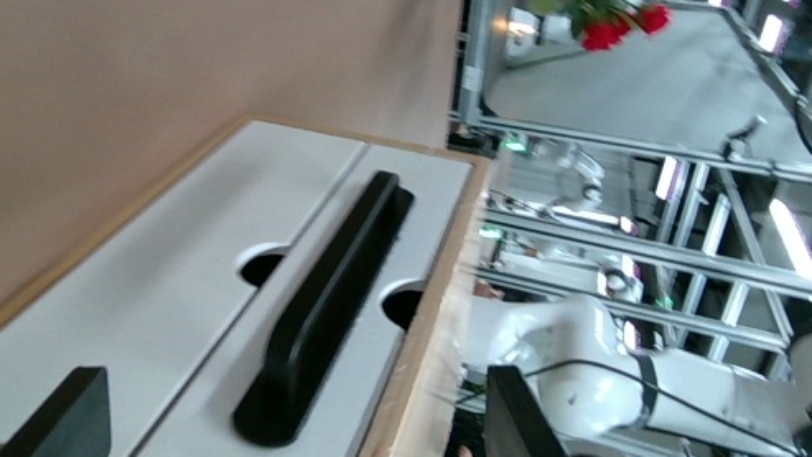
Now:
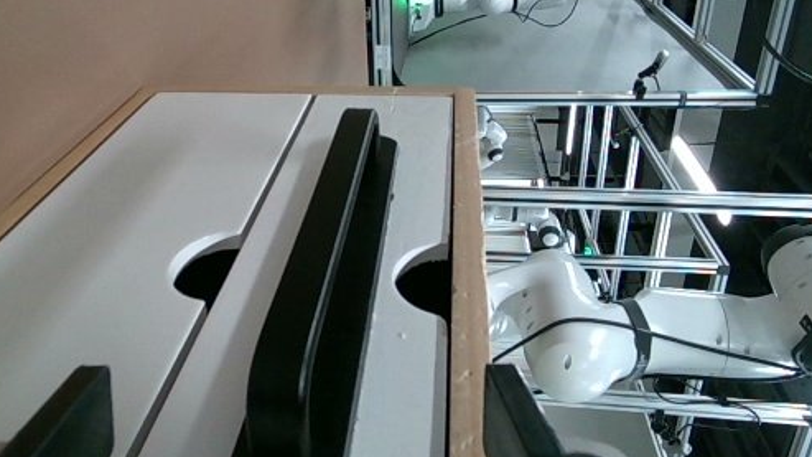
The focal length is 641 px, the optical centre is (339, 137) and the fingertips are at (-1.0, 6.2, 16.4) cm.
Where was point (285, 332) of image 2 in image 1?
[293, 318]
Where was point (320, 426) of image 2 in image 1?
[305, 377]
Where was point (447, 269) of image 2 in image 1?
[418, 298]
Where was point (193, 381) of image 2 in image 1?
[237, 338]
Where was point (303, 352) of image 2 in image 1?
[299, 331]
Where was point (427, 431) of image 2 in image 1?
[369, 393]
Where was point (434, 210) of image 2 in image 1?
[425, 254]
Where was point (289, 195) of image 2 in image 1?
[327, 223]
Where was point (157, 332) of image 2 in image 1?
[221, 302]
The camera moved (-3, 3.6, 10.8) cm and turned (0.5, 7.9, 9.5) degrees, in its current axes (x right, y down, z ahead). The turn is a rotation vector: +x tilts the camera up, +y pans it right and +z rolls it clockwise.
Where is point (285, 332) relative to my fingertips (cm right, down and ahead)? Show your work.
Match in image 1: (293, 318)
Lens distortion: small
With the camera's turn undone = (293, 318) rotated by (-0.5, -7.9, -9.5) degrees = (235, 340)
Parallax in x = 235 - 285 = -50 px
Pixels from centre = 235 - 339 = -104 px
Depth = (focal length * move right - pixels from centre * move ahead) / parallax = (641 * (-3) - (-104) * 10.8) / (-50) = (-1923 - (-1123.2)) / (-50) = -799.8 / (-50) = 16.0 cm
Right of the camera = (x - centre x) * depth / focal length = (285 - 339) * 16.0 / 641 = -1.3 cm
Down from the camera = (y - centre y) * depth / focal length = (332 - 137) * 16.0 / 641 = 4.9 cm
From the fingertips = (right, down, depth) - fingertips = (-1.3, 4.9, 16.0) - (-1.0, 6.2, 16.4) = (-0.3, -1.3, -0.4) cm
Is that point where the fingertips would close? maybe
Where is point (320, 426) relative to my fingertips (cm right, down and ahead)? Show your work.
Match in image 1: (305, 377)
Lens distortion: small
With the camera's turn undone = (305, 377) rotated by (-0.5, -7.9, -9.5) degrees = (257, 396)
Parallax in x = 257 - 320 = -63 px
Pixels from centre = 257 - 339 = -82 px
Depth = (focal length * move right - pixels from centre * move ahead) / parallax = (641 * (-3) - (-82) * 10.8) / (-63) = (-1923 - (-885.6)) / (-63) = -1037.4 / (-63) = 16.5 cm
Right of the camera = (x - centre x) * depth / focal length = (320 - 339) * 16.5 / 641 = -0.5 cm
Down from the camera = (y - centre y) * depth / focal length = (426 - 137) * 16.5 / 641 = 7.4 cm
From the fingertips = (right, down, depth) - fingertips = (-0.5, 7.4, 16.5) - (-1.0, 6.2, 16.4) = (0.5, 1.2, 0.1) cm
Is that point where the fingertips would close? maybe
